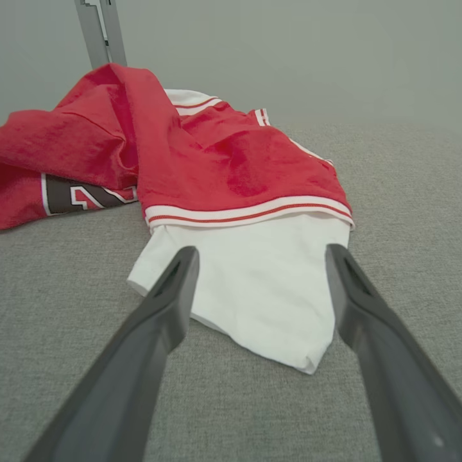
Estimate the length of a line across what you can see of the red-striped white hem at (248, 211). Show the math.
True size: about 15.5 cm
Opposite edges: (144, 212), (350, 211)
Size in the image = sqrt((350 - 144)^2 + (212 - 211)^2) = 206 px
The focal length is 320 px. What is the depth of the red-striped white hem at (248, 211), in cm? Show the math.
Depth = focal length * true size / size in the image = 320 * 15.5 / 206 = 24.1 cm
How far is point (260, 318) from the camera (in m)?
0.188
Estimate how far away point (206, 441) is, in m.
0.146
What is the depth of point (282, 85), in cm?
74.6
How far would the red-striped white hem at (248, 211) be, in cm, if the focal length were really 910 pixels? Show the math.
Depth = focal length * true size / size in the image = 910 * 15.5 / 206 = 68.5 cm
